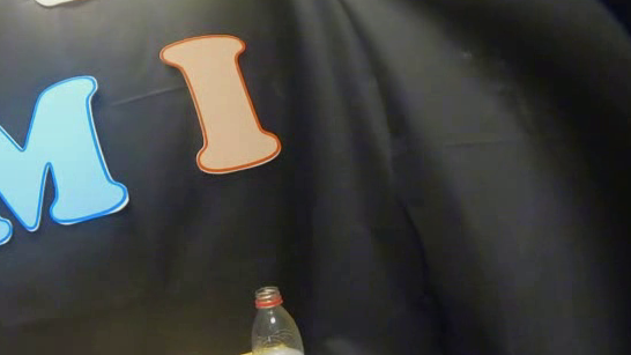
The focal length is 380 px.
<question>what depth is the spot at pixel x=110, y=35 at</question>
<answer>627 mm.</answer>
<question>is the spot at pixel x=158, y=156 closer than 800 mm to the camera
Reply YES or NO.</question>
<answer>YES.</answer>
<question>depth from camera for the spot at pixel x=252, y=35</question>
<answer>717 mm.</answer>
<question>Would you say the spot at pixel x=301, y=229 sits under 400 mm away from the camera? Reply YES or NO.</question>
<answer>NO.</answer>
<question>Camera-to-spot at pixel x=10, y=279 range?</question>
<answer>477 mm.</answer>
